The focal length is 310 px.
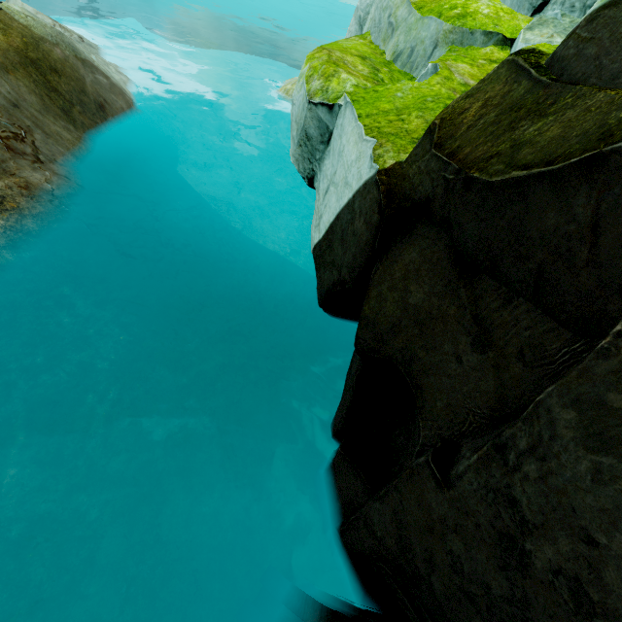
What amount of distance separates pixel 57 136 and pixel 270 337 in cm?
526

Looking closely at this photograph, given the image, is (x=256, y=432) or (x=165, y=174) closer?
(x=256, y=432)

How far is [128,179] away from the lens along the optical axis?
6.23 metres

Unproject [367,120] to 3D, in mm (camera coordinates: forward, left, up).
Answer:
(3096, -566, 1891)

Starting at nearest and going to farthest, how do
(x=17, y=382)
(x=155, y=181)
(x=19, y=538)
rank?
(x=19, y=538), (x=17, y=382), (x=155, y=181)

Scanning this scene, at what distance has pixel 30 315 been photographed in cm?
406

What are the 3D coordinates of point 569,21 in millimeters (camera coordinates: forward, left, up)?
(3994, -3314, 3713)

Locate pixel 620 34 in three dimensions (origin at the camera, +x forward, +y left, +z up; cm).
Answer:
(154, -153, 136)

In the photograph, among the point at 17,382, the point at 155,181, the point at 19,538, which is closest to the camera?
the point at 19,538

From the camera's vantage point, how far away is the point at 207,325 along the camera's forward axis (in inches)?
189

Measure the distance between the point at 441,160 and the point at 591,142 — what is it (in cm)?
96

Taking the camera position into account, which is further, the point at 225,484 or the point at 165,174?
the point at 165,174

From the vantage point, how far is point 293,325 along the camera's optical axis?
5.14 metres

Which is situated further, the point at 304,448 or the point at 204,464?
the point at 304,448

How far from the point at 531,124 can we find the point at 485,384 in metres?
1.43

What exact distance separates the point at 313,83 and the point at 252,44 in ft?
101

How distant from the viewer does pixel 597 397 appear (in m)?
1.07

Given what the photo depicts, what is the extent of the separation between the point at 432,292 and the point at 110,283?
4.59 meters

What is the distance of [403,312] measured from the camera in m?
2.29

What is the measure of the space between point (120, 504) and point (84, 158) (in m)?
5.94

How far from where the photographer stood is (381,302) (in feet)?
8.18

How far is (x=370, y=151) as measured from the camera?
114 inches

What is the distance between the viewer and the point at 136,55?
32.4ft
